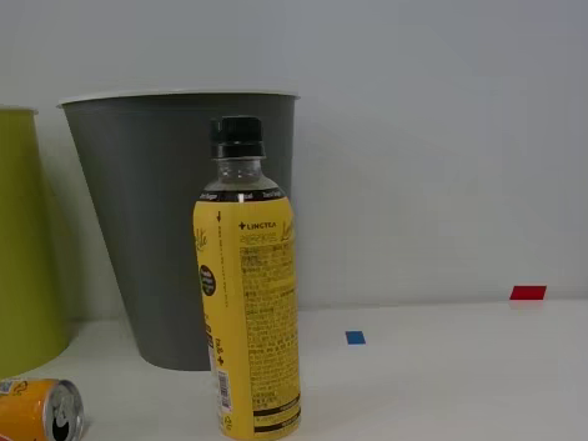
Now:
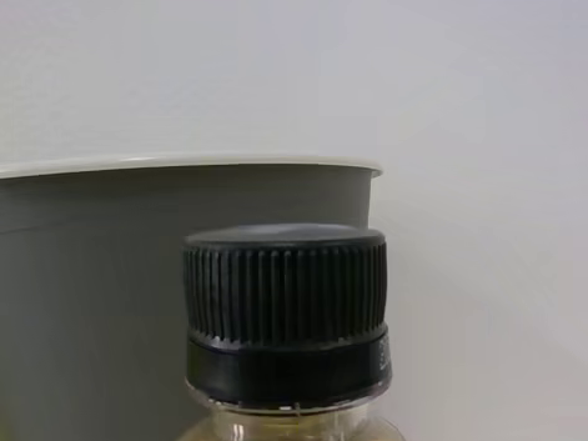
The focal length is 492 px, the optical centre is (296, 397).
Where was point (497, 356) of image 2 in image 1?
[382, 219]
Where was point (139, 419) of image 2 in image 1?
[185, 213]
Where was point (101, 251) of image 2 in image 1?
[174, 130]
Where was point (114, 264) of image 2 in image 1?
[179, 136]
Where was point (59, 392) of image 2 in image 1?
[148, 199]
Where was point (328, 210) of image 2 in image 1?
[270, 116]
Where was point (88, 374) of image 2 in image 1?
[163, 189]
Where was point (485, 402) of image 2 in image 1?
[375, 250]
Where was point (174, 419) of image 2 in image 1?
hidden
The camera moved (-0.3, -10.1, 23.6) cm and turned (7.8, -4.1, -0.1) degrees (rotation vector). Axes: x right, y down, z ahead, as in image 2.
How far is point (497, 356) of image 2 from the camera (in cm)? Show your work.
In image 1: (382, 219)
Lens distortion: small
With the camera's turn undone = (382, 219) rotated by (-7.8, 4.1, 0.1) degrees = (415, 290)
Disparity in x = 415 - 497 = -82 px
Pixels from centre = 415 - 296 = 119 px
Depth = (focal length × move right - pixels from centre × move ahead) / disparity = (492 × (-0.3) - 119 × 23.6) / (-82) = (-147.6 - 2808.4) / (-82) = -2956 / (-82) = 36.0 cm
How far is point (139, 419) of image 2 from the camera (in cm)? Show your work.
In image 1: (185, 213)
Lens distortion: small
With the camera's turn undone = (185, 213) rotated by (-7.8, 4.1, 0.1) degrees = (225, 288)
Disparity in y = 288 - 419 = -131 px
Pixels from centre = 288 - 397 = -109 px
Depth = (focal length × move down - pixels from centre × move ahead) / disparity = (492 × (-10.1) - (-109) × 23.6) / (-131) = (-4969.2 - (-2572.4)) / (-131) = -2396.8 / (-131) = 18.3 cm
